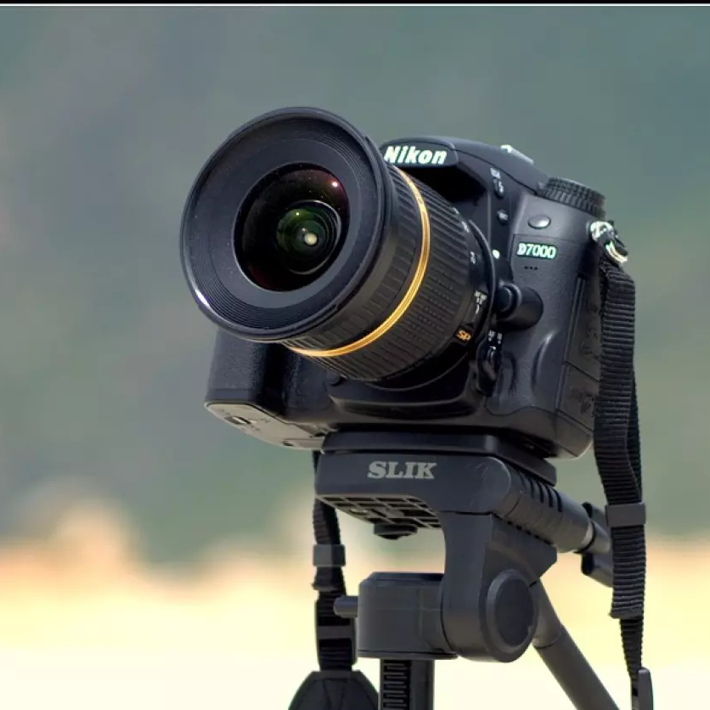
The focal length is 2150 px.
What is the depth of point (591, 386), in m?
0.806
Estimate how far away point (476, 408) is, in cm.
77.1
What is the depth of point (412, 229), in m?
0.724
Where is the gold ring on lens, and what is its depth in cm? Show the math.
Location: (403, 301)
Opposite edges: (332, 357), (428, 213)
Size in pixels = √((428 − 332)² + (357 − 213)²) = 173 px
True size ≈ 5.9 cm
Depth = focal length × true size ÷ size in pixels = 2150 × 5.9 ÷ 173 = 73.3 cm
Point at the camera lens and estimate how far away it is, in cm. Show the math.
Location: (331, 251)
Opposite edges: (200, 175), (478, 335)
Size in pixels = √((478 − 200)² + (335 − 175)²) = 321 px
True size ≈ 11.0 cm
Depth = focal length × true size ÷ size in pixels = 2150 × 11.0 ÷ 321 = 73.7 cm
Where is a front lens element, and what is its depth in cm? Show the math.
Location: (292, 228)
Opposite edges: (257, 285), (325, 172)
Size in pixels = √((325 − 257)² + (285 − 172)²) = 132 px
True size ≈ 4.6 cm
Depth = focal length × true size ÷ size in pixels = 2150 × 4.6 ÷ 132 = 74.9 cm
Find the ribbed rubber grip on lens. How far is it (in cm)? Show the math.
Location: (428, 299)
Opposite edges: (367, 380), (448, 203)
Size in pixels = √((448 − 367)² + (380 − 203)²) = 195 px
True size ≈ 6.8 cm
Depth = focal length × true size ÷ size in pixels = 2150 × 6.8 ÷ 195 = 75.0 cm
